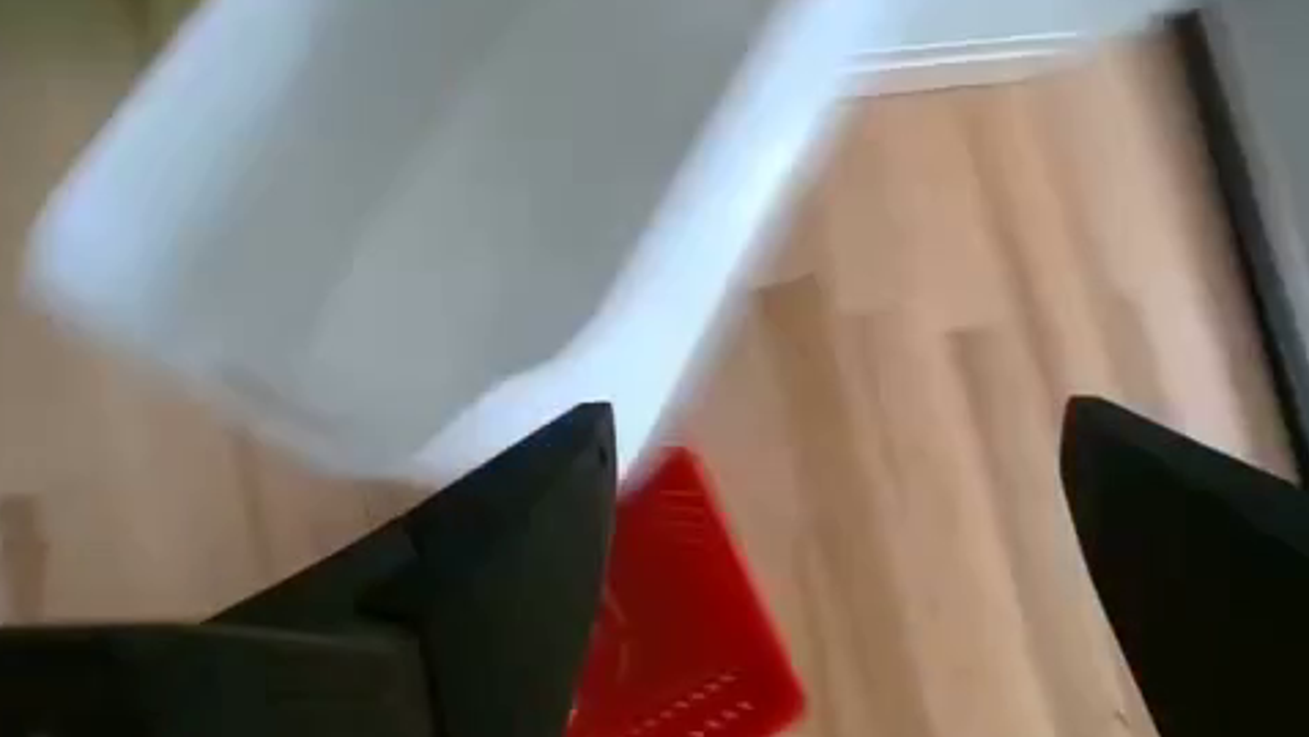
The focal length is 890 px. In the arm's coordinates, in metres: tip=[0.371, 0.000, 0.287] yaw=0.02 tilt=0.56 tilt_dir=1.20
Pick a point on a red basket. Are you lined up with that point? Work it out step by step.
Red basket: at (688, 691)
Where the gripper would land: (634, 427)
Error right in the picture ~ 0.018 m
Error up in the picture ~ -0.098 m
Picture right, in the arm's axes = (cos(yaw), sin(yaw)) = (cos(0.02), sin(0.02)) = (1.000, 0.020)
Picture up, in the arm's axes = (-sin(yaw), cos(yaw)) = (-0.020, 1.000)
Move = error right * picture right + error up * picture up = 0.018 * (1.000, 0.020) + (-0.098) * (-0.020, 1.000) = (0.020, -0.098) m
New position = tip + move = (0.371, 0.000) + (0.020, -0.098) = (0.391, -0.098) m
Distance to move = sqrt(0.020**2 + (-0.098)**2) = 0.100 m
Lined up (within 0.02 m)? 0.100 >= 0.02, so no
